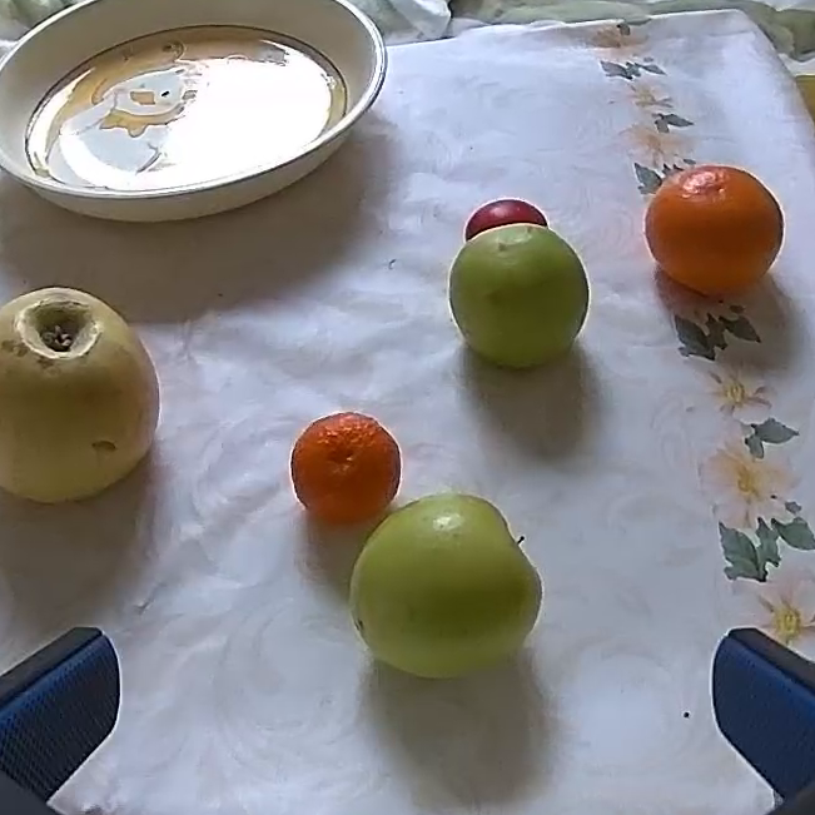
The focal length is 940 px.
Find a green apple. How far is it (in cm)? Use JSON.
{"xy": [447, 594], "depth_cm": 24.8}
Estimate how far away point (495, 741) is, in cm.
26.3
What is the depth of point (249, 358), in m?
0.347
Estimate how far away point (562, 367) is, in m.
0.349
